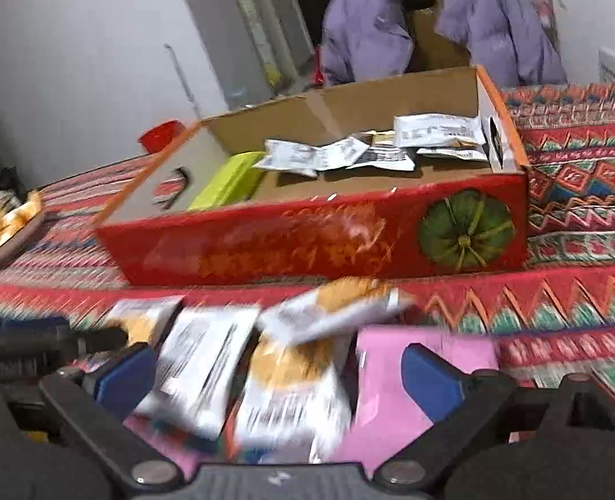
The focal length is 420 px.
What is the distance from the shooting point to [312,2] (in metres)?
4.08

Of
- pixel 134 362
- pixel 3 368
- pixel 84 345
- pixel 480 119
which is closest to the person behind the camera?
pixel 134 362

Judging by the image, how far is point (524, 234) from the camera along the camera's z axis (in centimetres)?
22.5

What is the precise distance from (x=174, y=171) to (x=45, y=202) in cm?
45.0

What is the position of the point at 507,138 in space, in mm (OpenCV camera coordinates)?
(130, -71, 246)

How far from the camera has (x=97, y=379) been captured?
0.09 meters

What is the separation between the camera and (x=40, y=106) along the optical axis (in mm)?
3021

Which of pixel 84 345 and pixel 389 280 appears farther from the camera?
pixel 389 280

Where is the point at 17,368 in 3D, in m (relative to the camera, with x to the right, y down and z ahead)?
(-0.130, 0.054, 0.154)

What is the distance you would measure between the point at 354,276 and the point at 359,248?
0.084ft

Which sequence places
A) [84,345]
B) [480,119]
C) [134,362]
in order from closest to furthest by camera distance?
[134,362] < [84,345] < [480,119]

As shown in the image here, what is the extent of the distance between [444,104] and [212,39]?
2.66m

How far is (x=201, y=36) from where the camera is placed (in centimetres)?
246.7

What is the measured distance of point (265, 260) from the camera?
289 millimetres

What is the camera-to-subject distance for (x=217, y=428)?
214 mm

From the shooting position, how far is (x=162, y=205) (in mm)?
397

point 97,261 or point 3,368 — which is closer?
point 3,368

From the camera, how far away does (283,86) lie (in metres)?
3.75

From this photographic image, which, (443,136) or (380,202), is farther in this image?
(443,136)

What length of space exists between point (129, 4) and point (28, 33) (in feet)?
3.57

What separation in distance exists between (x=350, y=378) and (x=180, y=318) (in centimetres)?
13.7

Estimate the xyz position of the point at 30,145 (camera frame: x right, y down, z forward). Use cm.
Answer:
(-262.0, -100.5, 332.5)

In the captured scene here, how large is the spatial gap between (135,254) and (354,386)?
21.3 centimetres
